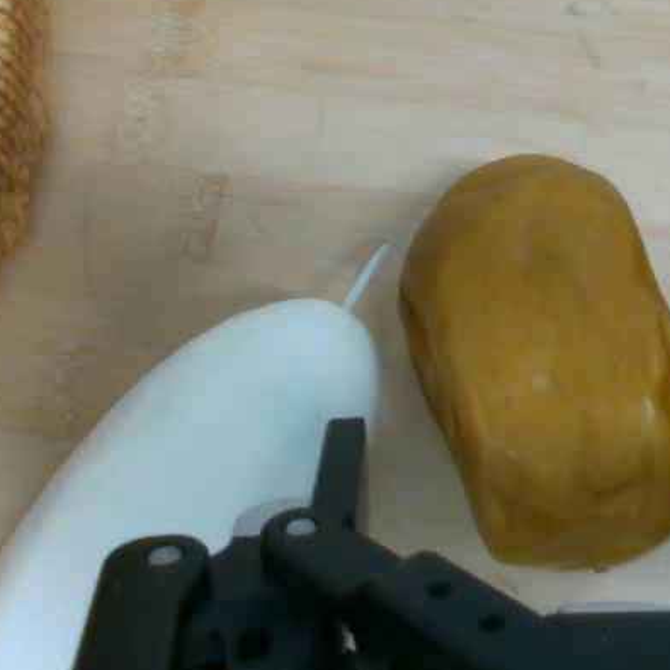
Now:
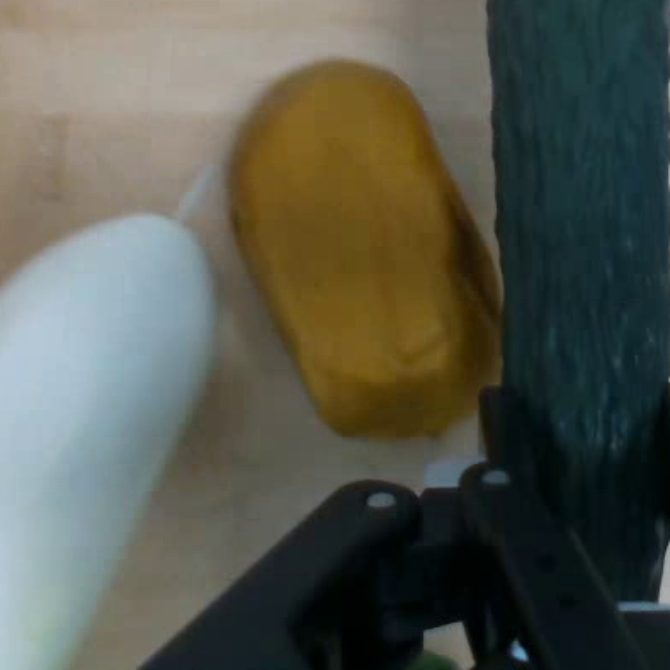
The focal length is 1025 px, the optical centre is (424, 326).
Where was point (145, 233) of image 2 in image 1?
[316, 318]
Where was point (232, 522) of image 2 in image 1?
hidden
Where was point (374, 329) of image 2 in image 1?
[567, 457]
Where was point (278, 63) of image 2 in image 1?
[456, 143]
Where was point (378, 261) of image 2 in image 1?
[579, 382]
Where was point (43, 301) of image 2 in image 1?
[206, 385]
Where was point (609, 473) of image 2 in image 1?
out of view
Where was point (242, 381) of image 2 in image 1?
[383, 482]
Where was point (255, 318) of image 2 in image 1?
[405, 415]
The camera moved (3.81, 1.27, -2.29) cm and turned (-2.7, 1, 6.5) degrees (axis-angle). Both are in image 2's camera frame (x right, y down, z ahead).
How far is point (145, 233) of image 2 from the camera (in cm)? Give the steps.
Match in image 1: (316, 318)
Lens distortion: small
With the camera's turn undone = (316, 318) rotated by (2.7, -1, -6.5) degrees = (295, 283)
Shift in x = 295 − 145 = 150 px
Pixels from centre = 295 − 424 = -129 px
Depth = (focal length × move right − pixels from centre × move ahead) ÷ shift = (1025 × 3.81 − (-129) × (-2.29)) ÷ 150 = (3905.25 − 295.41) ÷ 150 = 3609.84 ÷ 150 = 24.1 cm
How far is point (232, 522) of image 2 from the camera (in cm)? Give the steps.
Match in image 1: hidden, so can't triangulate
Estimated depth ≈ 27.1 cm
